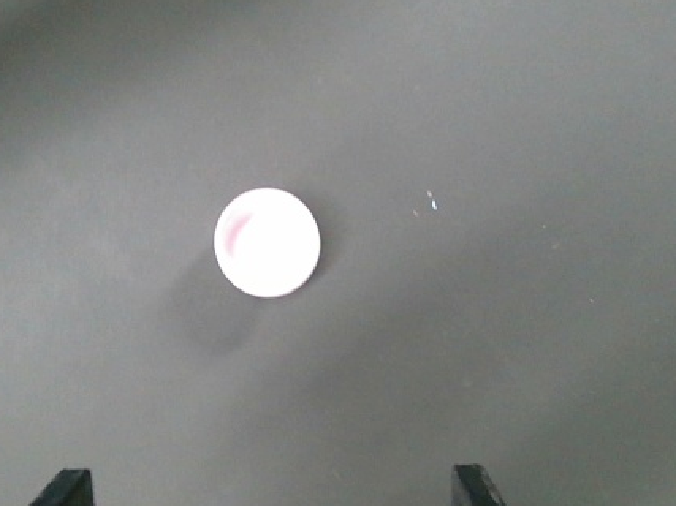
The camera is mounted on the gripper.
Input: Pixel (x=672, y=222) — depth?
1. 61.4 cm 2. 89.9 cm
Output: 1
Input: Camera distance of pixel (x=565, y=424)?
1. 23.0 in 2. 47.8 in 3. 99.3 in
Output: 1
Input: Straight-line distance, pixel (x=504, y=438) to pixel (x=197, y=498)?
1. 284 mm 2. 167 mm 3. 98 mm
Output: 1
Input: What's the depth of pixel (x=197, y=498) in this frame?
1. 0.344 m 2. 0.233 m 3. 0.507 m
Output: 3
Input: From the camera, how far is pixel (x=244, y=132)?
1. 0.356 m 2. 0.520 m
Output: 2
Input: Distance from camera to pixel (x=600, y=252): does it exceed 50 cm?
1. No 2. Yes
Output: 2
